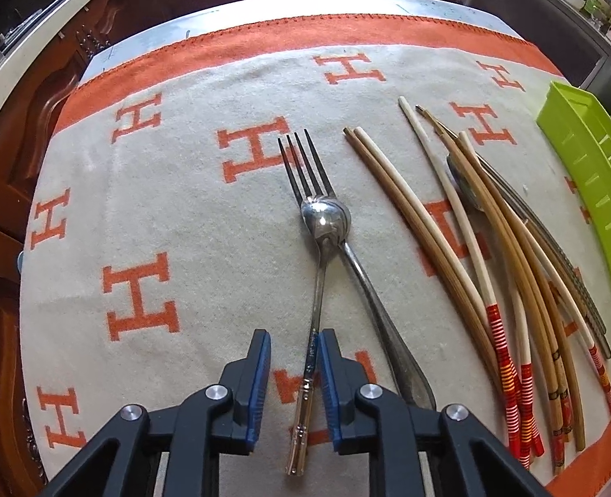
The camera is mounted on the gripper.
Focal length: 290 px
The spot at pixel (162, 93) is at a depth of 19.3 cm.
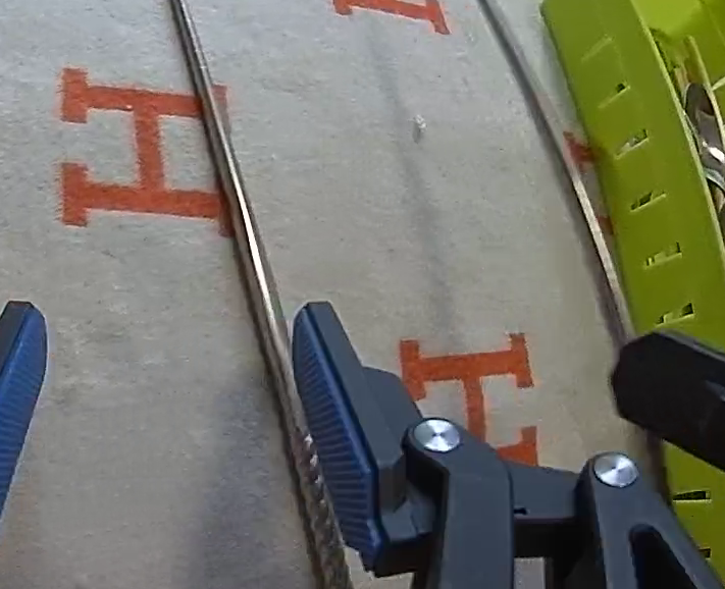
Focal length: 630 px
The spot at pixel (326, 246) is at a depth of 17.0 cm.
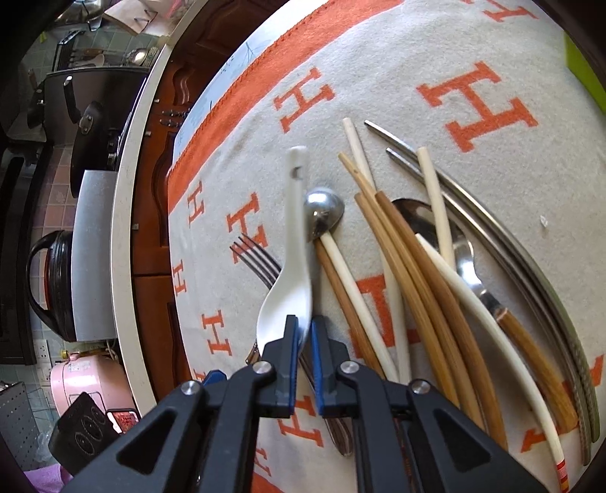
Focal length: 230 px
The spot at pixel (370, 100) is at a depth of 10.2 cm.
